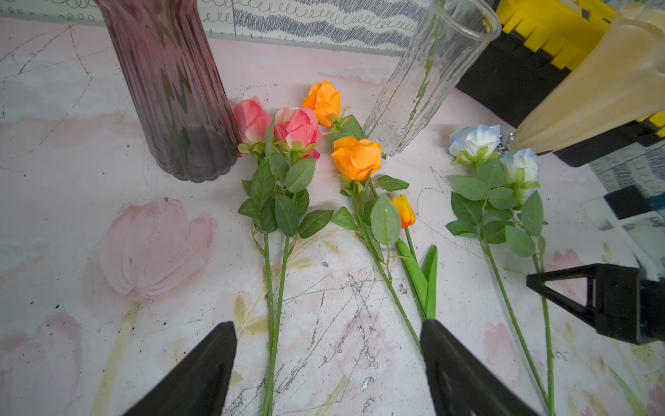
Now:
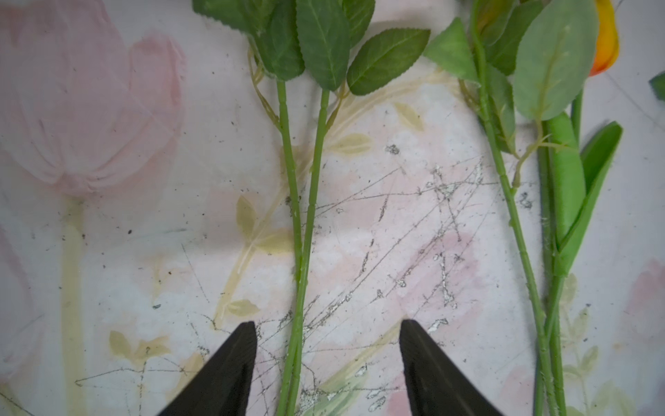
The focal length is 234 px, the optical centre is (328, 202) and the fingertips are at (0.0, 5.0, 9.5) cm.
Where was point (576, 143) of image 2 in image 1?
[412, 255]
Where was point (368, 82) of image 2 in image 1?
[308, 232]
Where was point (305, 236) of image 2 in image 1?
[276, 319]
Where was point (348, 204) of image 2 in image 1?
[302, 297]
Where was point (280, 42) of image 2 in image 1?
[266, 217]
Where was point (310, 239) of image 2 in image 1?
[279, 321]
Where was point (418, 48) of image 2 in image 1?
[328, 218]
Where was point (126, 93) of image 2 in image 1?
[183, 242]
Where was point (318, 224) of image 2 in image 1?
[284, 311]
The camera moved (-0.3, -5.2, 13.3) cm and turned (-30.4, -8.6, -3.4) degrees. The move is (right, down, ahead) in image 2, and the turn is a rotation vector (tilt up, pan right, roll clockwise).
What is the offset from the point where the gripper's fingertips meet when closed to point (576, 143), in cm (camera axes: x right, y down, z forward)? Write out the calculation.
In image 1: (412, 255)
Lens distortion: small
Without the rotation = (412, 255) rotated by (30.4, 8.6, 3.4) degrees = (457, 133)
Disparity in x = 457 - 576 = -119 px
Pixels from centre = 457 - 328 = 129 px
Depth = (focal length * move right - pixels from centre * move ahead) / disparity = (234 * (-0.3) - 129 * 13.3) / (-119) = (-70.2 - 1715.7) / (-119) = -1785.9 / (-119) = 15.0 cm
Right of the camera ~ 16.0 cm
Down from the camera ~ -3.5 cm
From the fingertips = (right, down, depth) - fingertips = (16.0, -3.5, 15.0) - (0.0, 5.0, 9.5) = (16.0, -8.5, 5.5) cm
Would closing now pinch that exact spot? no
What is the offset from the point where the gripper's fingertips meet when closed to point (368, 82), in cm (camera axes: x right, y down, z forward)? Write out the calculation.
In image 1: (308, 232)
Lens distortion: small
Without the rotation = (308, 232) rotated by (30.4, 8.6, 3.4) degrees = (346, 102)
Disparity in x = 346 - 368 = -22 px
Pixels from centre = 346 - 328 = 18 px
Depth = (focal length * move right - pixels from centre * move ahead) / disparity = (234 * (-0.3) - 18 * 13.3) / (-22) = (-70.2 - 239.4) / (-22) = -309.6 / (-22) = 14.1 cm
Right of the camera ~ 2.4 cm
Down from the camera ~ -6.7 cm
From the fingertips = (right, down, depth) - fingertips = (2.4, -6.7, 14.1) - (0.0, 5.0, 9.5) = (2.4, -11.7, 4.6) cm
Would closing now pinch that exact spot? no
